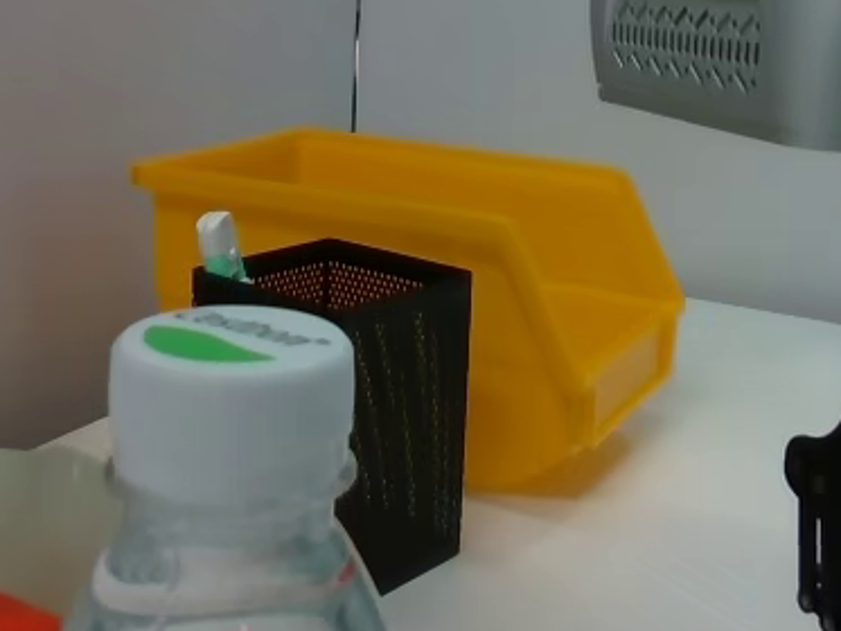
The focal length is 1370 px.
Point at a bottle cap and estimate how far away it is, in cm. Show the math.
Position in the image: (231, 400)
Endpoints: (109, 405), (352, 405)
Apparent span = 352 - 109 = 243 px
Actual span ≈ 3.1 cm
Depth = focal length * actual span / apparent span = 1370 * 3.1 / 243 = 17.5 cm
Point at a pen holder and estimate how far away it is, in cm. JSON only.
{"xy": [402, 309], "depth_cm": 45.5}
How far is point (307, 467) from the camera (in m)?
0.175
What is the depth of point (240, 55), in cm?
80.7
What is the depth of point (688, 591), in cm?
49.4
